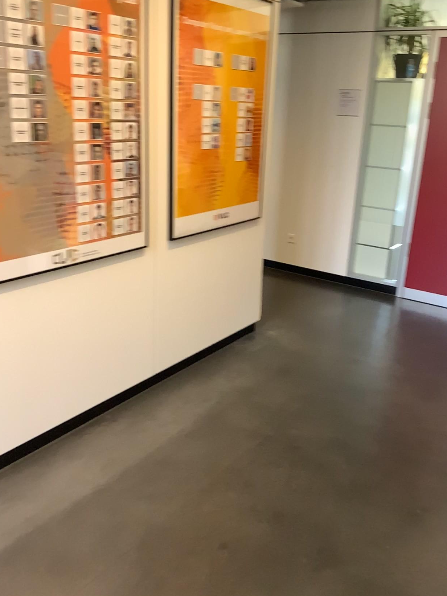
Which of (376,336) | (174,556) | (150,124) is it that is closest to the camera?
(174,556)

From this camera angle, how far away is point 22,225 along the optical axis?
2.34 m

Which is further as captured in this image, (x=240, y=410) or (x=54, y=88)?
(x=240, y=410)

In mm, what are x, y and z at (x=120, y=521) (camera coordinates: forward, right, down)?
(2278, -399, 864)

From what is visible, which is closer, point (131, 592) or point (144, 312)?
point (131, 592)

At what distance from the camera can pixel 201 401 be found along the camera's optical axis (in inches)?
126

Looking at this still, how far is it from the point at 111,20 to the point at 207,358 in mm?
2037

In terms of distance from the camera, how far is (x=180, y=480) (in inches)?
99.7

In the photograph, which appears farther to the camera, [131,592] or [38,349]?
[38,349]

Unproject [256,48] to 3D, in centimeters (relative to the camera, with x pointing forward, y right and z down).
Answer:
(344, 20, -150)

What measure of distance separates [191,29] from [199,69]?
0.21 meters

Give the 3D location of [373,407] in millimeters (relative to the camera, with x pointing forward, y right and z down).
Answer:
(3210, 828, 603)

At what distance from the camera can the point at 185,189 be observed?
3.21 meters

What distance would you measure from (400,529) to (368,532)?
0.13 meters

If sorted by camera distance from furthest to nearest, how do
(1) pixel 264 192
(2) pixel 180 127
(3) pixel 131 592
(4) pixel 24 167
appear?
(1) pixel 264 192 → (2) pixel 180 127 → (4) pixel 24 167 → (3) pixel 131 592

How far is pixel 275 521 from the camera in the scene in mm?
2311

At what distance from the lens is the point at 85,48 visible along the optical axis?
2.39m

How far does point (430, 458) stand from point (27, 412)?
6.15 ft

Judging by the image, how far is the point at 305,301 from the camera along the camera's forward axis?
15.8 ft

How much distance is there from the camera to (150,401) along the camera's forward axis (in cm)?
317

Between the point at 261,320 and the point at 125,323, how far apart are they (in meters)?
1.55

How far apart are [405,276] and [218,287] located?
199 centimetres

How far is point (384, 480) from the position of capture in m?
2.58
